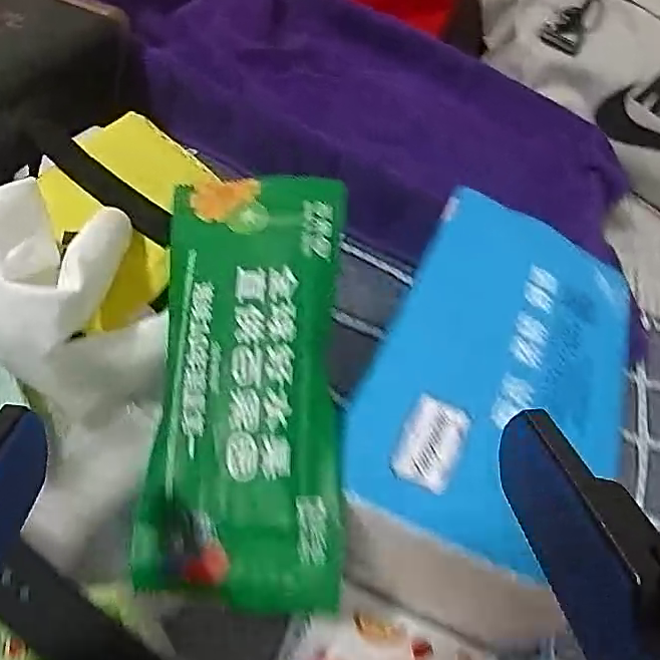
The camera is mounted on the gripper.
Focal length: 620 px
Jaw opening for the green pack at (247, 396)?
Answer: around 0.045 m
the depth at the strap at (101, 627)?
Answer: around 0.118 m
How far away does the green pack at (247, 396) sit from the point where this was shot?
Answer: around 0.157 m
